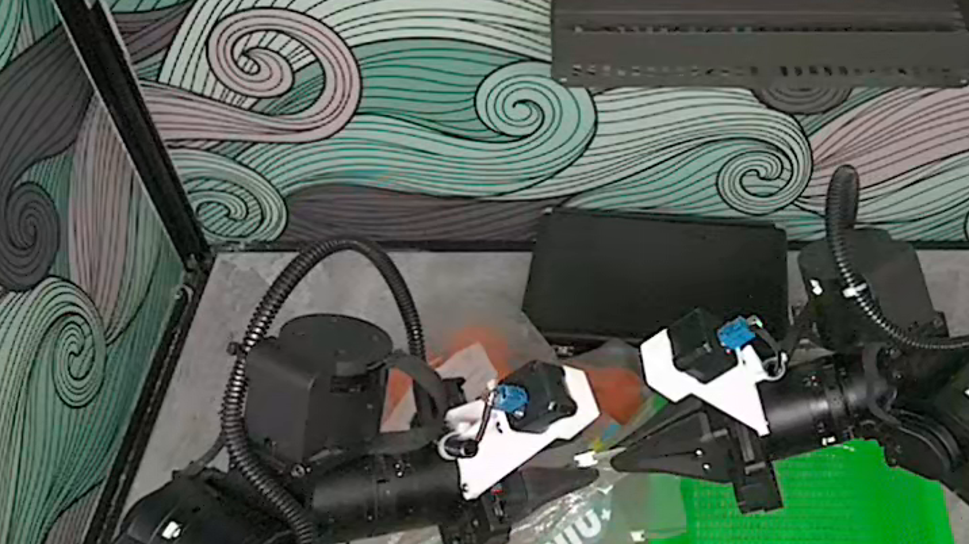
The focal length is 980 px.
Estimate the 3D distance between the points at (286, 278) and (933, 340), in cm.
36.4
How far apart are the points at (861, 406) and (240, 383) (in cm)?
35.4
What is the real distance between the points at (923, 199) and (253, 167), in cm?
82.4
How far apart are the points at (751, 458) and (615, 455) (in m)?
0.099
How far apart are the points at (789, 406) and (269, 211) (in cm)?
86.0
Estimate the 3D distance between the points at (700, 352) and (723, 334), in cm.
2.0
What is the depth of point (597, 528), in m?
0.651
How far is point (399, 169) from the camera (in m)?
1.203
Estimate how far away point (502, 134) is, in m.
1.158
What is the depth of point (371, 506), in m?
0.532
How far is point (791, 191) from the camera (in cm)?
122.7
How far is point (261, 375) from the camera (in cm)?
47.3
